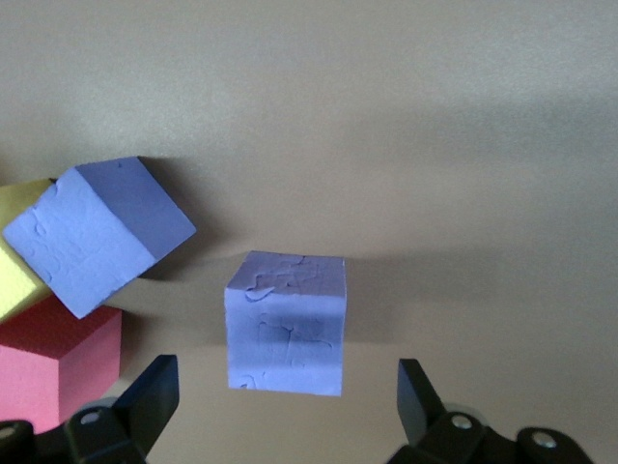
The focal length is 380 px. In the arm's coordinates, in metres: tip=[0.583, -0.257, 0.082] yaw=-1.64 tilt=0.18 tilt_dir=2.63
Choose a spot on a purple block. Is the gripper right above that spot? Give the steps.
Purple block: at (285, 322)
Going straight down, the gripper lands at: (296, 342)
Error right in the picture: about -0.006 m
Error up in the picture: about 0.011 m
Picture right, in the arm's axes = (cos(yaw), sin(yaw)) = (cos(-1.64), sin(-1.64)) = (-0.069, -0.998)
Picture up, in the arm's axes = (-sin(yaw), cos(yaw)) = (0.998, -0.069)
Move = error right * picture right + error up * picture up = -0.006 * (-0.069, -0.998) + 0.011 * (0.998, -0.069) = (0.011, 0.005) m
Target = tip + move = (0.583, -0.257) + (0.011, 0.005) = (0.594, -0.252) m
Length of the move = sqrt(0.011^2 + 0.005^2) = 0.012 m
Lined up (within 0.02 m)? 0.012 < 0.02, so yes
